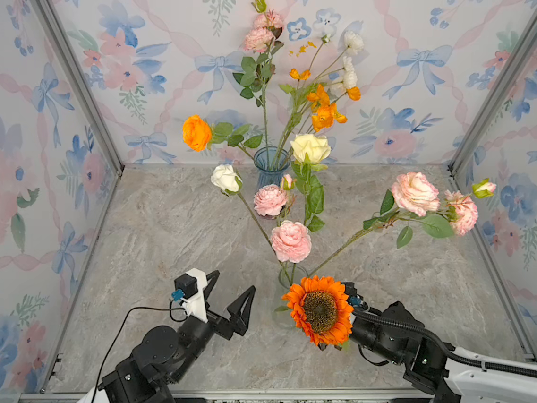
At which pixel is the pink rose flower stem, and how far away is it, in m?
(255, 69), 0.880 m
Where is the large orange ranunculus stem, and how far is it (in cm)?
(198, 133), 71.9 cm
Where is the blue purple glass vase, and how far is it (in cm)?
(270, 162), 99.2 cm
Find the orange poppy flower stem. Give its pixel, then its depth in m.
(325, 113), 0.834 m
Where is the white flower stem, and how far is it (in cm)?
(341, 70), 88.5 cm
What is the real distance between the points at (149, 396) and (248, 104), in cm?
66.4
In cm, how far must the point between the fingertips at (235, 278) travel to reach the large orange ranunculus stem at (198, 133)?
30.1
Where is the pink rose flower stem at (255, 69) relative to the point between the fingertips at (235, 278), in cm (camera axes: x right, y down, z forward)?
3.3, -48.1, 18.1
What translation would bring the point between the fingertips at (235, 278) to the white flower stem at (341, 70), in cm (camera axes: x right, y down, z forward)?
25.0, -48.1, 18.6
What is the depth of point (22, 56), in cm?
79.2
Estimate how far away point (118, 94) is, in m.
1.046
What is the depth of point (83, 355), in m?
0.836
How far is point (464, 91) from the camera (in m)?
1.047
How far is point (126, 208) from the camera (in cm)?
112.2
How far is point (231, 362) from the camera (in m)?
0.834
